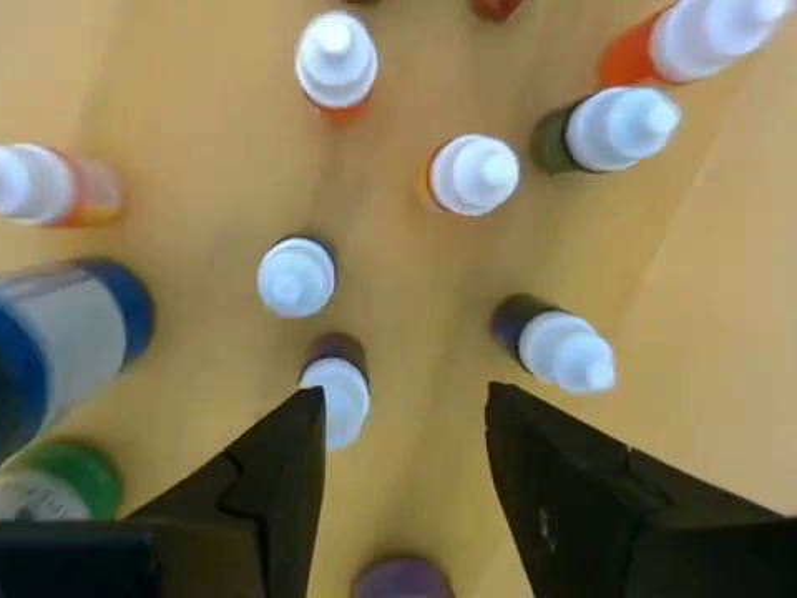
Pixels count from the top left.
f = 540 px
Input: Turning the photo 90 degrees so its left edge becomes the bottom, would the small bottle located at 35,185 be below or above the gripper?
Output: below
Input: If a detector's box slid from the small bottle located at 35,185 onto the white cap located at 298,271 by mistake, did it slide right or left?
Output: right
